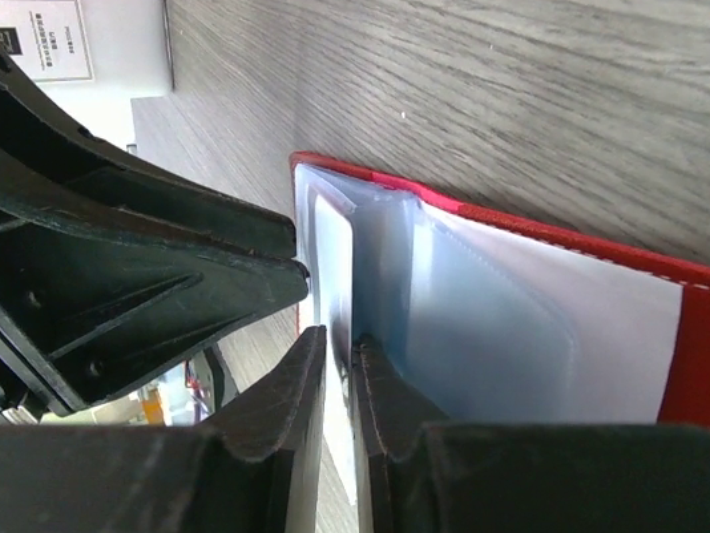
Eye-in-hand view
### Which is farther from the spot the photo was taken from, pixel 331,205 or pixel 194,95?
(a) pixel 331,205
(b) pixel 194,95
b

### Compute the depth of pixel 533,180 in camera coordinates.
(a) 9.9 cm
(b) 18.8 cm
a

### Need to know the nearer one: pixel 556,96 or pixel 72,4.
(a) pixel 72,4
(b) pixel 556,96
b

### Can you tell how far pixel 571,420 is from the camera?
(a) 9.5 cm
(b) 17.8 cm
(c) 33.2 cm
a

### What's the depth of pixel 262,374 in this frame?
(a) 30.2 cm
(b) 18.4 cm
a

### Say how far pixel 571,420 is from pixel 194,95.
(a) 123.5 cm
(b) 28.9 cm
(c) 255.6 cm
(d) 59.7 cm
b

